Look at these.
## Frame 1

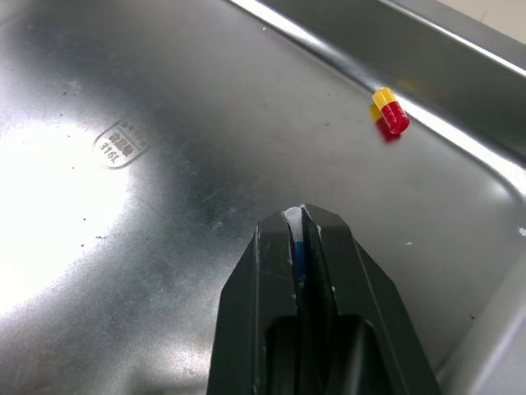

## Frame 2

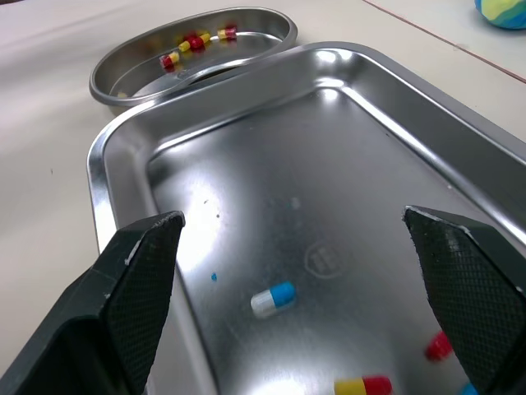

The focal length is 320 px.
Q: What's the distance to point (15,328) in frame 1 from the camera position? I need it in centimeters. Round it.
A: Looks like 9 cm.
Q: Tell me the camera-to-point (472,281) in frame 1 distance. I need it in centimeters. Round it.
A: About 10 cm.
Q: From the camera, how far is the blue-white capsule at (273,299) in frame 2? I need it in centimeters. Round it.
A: It's 14 cm away.
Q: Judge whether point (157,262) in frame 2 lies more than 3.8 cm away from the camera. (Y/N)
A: Y.
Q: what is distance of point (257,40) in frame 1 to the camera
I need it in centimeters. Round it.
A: It's 14 cm away.
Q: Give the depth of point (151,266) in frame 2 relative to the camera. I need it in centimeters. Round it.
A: Maybe 8 cm.
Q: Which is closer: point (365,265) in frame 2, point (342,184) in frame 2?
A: The closer one is point (365,265) in frame 2.
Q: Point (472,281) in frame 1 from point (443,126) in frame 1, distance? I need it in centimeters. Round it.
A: I get 5 cm.
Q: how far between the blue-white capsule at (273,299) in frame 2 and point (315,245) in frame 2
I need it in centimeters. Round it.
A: Somewhere around 3 cm.
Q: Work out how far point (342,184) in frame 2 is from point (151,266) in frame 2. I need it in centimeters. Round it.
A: The distance is about 13 cm.
